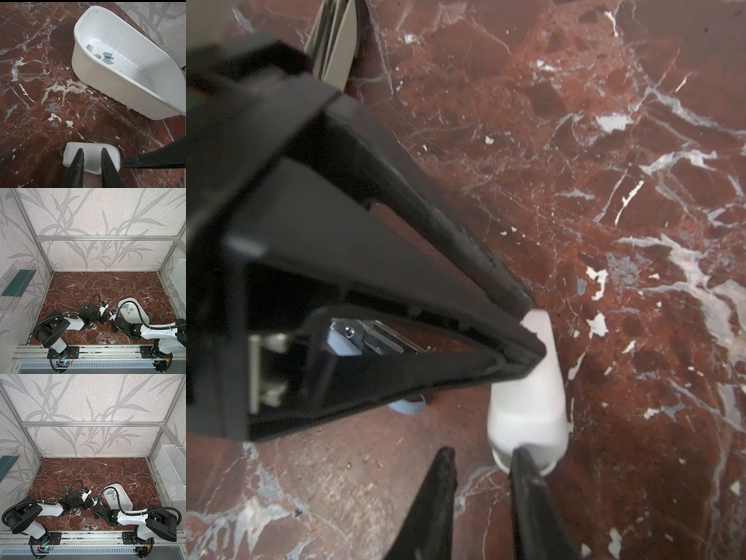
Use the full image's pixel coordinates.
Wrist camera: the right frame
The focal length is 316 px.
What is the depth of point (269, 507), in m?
0.141
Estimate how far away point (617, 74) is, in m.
0.212
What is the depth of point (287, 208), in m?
0.049
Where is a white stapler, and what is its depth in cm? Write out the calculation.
Location: (527, 403)
Edges: (489, 398), (564, 388)
Apparent size = sqrt((564 - 489)**2 + (398 - 388)**2) = 76 px
Real size ~ 2.5 cm
Depth = focal length * real size / apparent size = 316 * 2.5 / 76 = 10.4 cm
